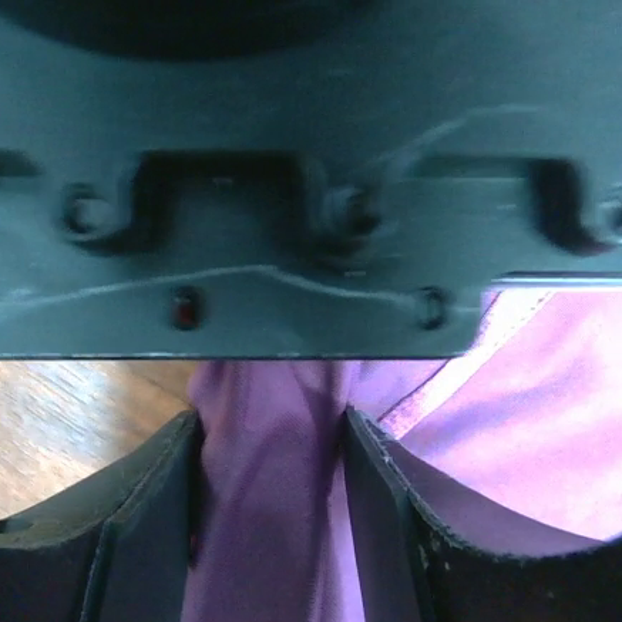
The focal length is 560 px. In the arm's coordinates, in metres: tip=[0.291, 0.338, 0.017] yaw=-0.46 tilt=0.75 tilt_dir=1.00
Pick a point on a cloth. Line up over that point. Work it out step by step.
Cloth: pixel (578, 413)
Spot straight below the gripper: (269, 416)
Error right in the picture: about 0.092 m
Error up in the picture: about -0.003 m
Picture right, in the arm's axes = (cos(yaw), sin(yaw)) = (cos(-0.46), sin(-0.46)) = (0.896, -0.444)
Picture up, in the arm's axes = (-sin(yaw), cos(yaw)) = (0.444, 0.896)
Move = error right * picture right + error up * picture up = 0.092 * (0.896, -0.444) + (-0.003) * (0.444, 0.896) = (0.081, -0.044) m
Goal = tip + move = (0.291, 0.338) + (0.081, -0.044) = (0.372, 0.294) m
Distance to move = sqrt(0.081^2 + (-0.044)^2) = 0.092 m
Lined up to begin with (within 0.02 m)? 0.092 >= 0.02, so no
